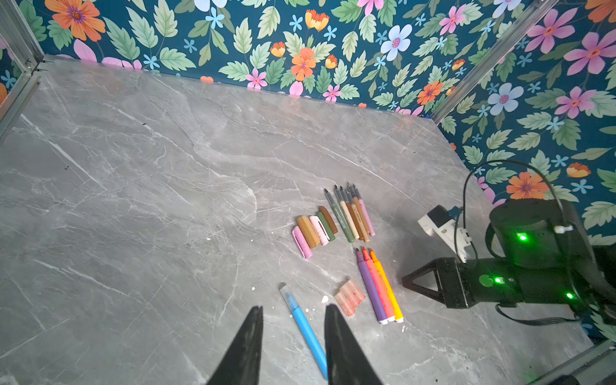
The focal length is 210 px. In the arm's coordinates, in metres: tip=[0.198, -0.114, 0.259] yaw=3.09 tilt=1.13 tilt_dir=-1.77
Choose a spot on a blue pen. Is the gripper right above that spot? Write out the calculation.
Blue pen: pixel (294, 306)
Going straight down, the gripper lands at: (238, 352)
Error right in the picture ≈ 0.074 m
Error up in the picture ≈ 0.053 m
Picture right, in the arm's axes = (cos(yaw), sin(yaw)) = (cos(3.09), sin(3.09)) = (-0.999, 0.052)
Picture up, in the arm's axes = (-sin(yaw), cos(yaw)) = (-0.052, -0.999)
Move = error right × picture right + error up × picture up = 0.074 × (-0.999, 0.052) + 0.053 × (-0.052, -0.999) = (-0.077, -0.049) m
Goal = tip + move = (0.198, -0.114) + (-0.077, -0.049) = (0.121, -0.163) m
Distance to move = √((-0.077)² + (-0.049)²) = 0.091 m
Lined up (within 0.02 m)? 0.091 ≥ 0.02, so no
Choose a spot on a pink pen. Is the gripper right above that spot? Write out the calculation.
Pink pen: pixel (364, 211)
Going straight down, the gripper lands at: (238, 352)
Error right in the picture ≈ 0.235 m
Error up in the picture ≈ 0.237 m
Picture right, in the arm's axes = (cos(yaw), sin(yaw)) = (cos(3.09), sin(3.09)) = (-0.999, 0.052)
Picture up, in the arm's axes = (-sin(yaw), cos(yaw)) = (-0.052, -0.999)
Move = error right × picture right + error up × picture up = 0.235 × (-0.999, 0.052) + 0.237 × (-0.052, -0.999) = (-0.247, -0.225) m
Goal = tip + move = (0.198, -0.114) + (-0.247, -0.225) = (-0.049, -0.339) m
Distance to move = √((-0.247)² + (-0.225)²) = 0.334 m
Lined up (within 0.02 m)? 0.334 ≥ 0.02, so no
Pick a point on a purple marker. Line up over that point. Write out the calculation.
Purple marker: pixel (379, 310)
Going straight down, the gripper lands at: (238, 352)
Error right in the picture ≈ 0.227 m
Error up in the picture ≈ 0.055 m
Picture right, in the arm's axes = (cos(yaw), sin(yaw)) = (cos(3.09), sin(3.09)) = (-0.999, 0.052)
Picture up, in the arm's axes = (-sin(yaw), cos(yaw)) = (-0.052, -0.999)
Move = error right × picture right + error up × picture up = 0.227 × (-0.999, 0.052) + 0.055 × (-0.052, -0.999) = (-0.230, -0.043) m
Goal = tip + move = (0.198, -0.114) + (-0.230, -0.043) = (-0.032, -0.157) m
Distance to move = √((-0.230)² + (-0.043)²) = 0.234 m
Already lined up (within 0.02 m)? 0.234 ≥ 0.02, so no
